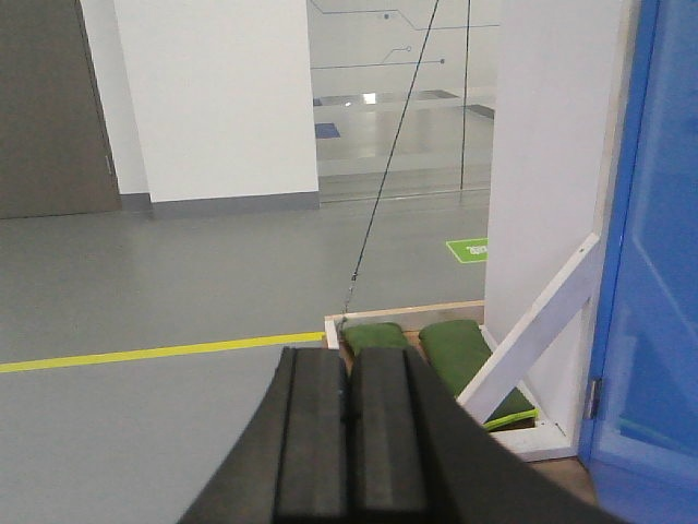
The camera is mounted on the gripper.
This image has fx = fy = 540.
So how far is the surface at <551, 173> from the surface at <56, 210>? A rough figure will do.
Just about 3.1 m.
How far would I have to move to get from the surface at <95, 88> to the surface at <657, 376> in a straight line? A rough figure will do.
About 3.2 m, straight-line.
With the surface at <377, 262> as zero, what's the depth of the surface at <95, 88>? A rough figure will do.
Around 0.7 m, I think.
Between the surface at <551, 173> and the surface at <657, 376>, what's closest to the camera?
I'd say the surface at <657, 376>.
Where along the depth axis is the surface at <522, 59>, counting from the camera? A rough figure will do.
It's roughly 1.4 m from the lens.
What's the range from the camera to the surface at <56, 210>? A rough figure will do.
About 3.4 m.
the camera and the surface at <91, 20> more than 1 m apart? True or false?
true
